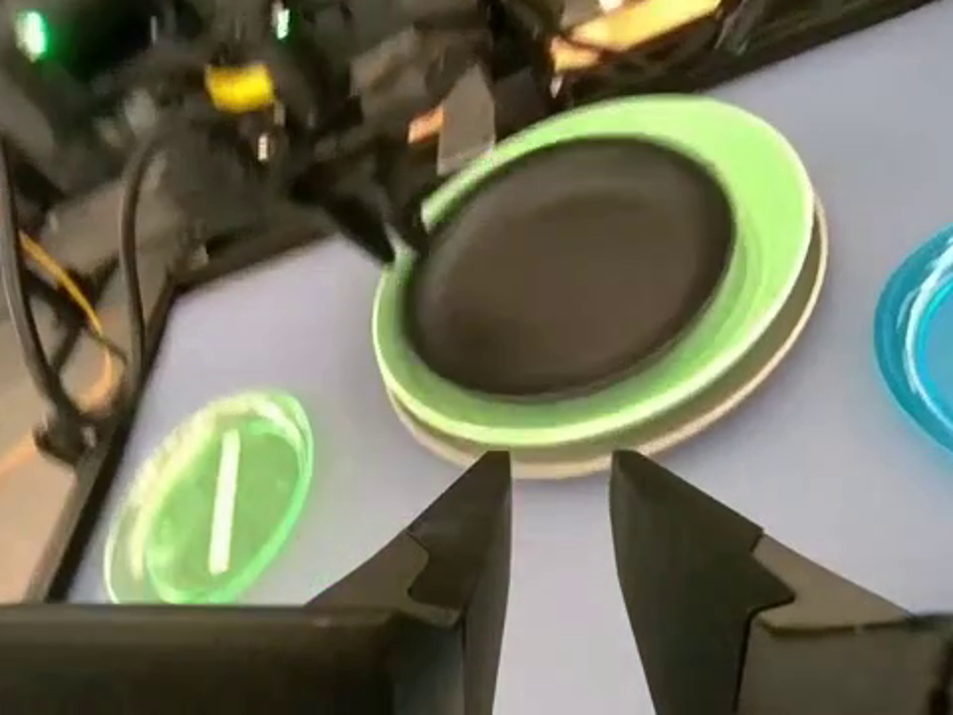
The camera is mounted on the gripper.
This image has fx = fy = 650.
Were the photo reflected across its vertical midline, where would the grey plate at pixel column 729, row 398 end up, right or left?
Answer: left
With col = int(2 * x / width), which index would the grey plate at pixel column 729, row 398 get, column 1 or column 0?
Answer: column 1
